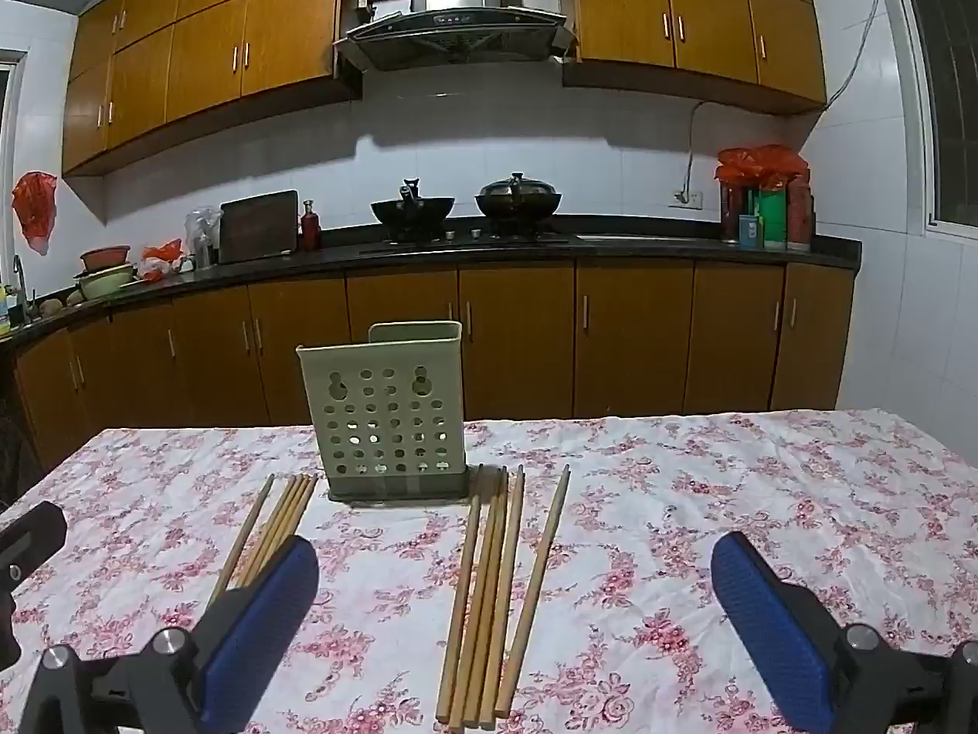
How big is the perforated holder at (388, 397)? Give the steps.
Physical size ≈ 15.7 cm
Edge pixels: (378, 324), (386, 499)
Size in the image = √((386 − 378)² + (499 − 324)²) = 175 px
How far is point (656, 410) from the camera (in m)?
1.707
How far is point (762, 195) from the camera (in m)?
1.732
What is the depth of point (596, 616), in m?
0.280
